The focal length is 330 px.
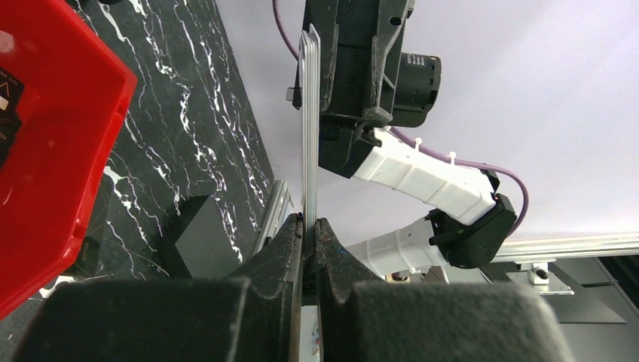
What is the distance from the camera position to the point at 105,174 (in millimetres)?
299

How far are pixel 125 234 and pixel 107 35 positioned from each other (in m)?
0.197

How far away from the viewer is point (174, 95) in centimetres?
41.8

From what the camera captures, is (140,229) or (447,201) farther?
(447,201)

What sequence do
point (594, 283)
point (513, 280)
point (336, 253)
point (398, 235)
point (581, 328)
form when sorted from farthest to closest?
1. point (594, 283)
2. point (513, 280)
3. point (581, 328)
4. point (398, 235)
5. point (336, 253)

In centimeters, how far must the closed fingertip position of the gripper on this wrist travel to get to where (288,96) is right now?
13.1

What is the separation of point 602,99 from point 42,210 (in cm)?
83.0

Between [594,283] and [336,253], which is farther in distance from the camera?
[594,283]

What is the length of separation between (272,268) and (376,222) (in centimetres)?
83.6

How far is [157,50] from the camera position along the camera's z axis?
395 millimetres

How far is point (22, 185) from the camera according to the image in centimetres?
20.1

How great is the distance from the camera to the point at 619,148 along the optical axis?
663 millimetres

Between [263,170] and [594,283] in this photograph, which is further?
[594,283]

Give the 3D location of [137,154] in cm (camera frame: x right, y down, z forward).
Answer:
(-18.6, -3.1, 34.2)

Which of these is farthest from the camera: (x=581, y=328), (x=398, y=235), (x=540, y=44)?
(x=581, y=328)

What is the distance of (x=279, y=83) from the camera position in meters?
0.667

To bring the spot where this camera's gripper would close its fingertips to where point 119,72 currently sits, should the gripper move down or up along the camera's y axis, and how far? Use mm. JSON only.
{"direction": "up", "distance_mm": 95}

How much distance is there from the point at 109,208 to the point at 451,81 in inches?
23.42

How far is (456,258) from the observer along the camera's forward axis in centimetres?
44.9

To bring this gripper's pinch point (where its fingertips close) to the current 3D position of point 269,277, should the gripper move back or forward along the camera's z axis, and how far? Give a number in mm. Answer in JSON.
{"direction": "back", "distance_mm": 71}

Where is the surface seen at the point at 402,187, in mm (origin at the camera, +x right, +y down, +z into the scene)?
(108, 4, 398)

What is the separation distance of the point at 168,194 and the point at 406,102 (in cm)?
28.6

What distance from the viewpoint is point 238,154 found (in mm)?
596

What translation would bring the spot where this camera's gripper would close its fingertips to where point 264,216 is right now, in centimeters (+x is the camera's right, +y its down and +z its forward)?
(-10.1, 5.1, 54.2)

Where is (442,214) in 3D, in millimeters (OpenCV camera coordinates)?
(186, 44, 468)

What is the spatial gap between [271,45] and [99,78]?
448mm

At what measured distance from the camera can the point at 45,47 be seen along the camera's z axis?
0.677 feet
